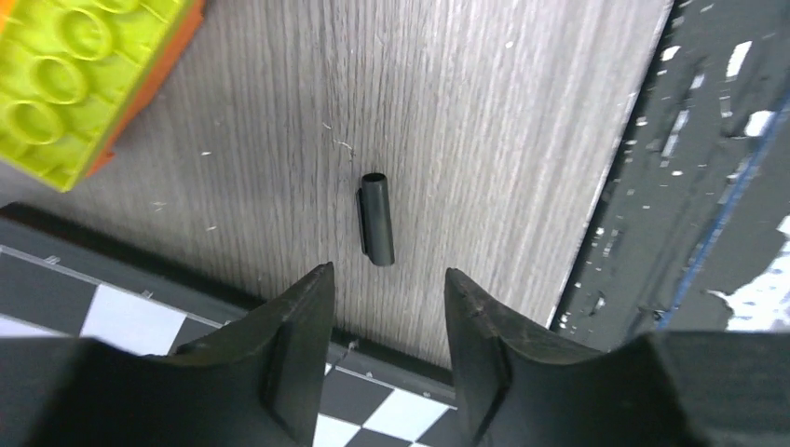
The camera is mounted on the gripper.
In the camera image, which way should you not move to go from the green-and-orange toy brick at column 74, row 74 toward the black cap at column 376, row 222, right or left? left
If crop_x is updated from the black cap at column 376, row 222's center x to the green-and-orange toy brick at column 74, row 74's center x, does the crop move toward the right or left? left
A robot must accept the correct claim about distance to the camera. Which does it accept: the green-and-orange toy brick at column 74, row 74 is nearer or the black cap at column 376, row 222 is nearer? the green-and-orange toy brick is nearer
Suppose the green-and-orange toy brick at column 74, row 74 were placed in the black cap at column 376, row 222's spot. Would it appear larger in the camera image than it does now? no
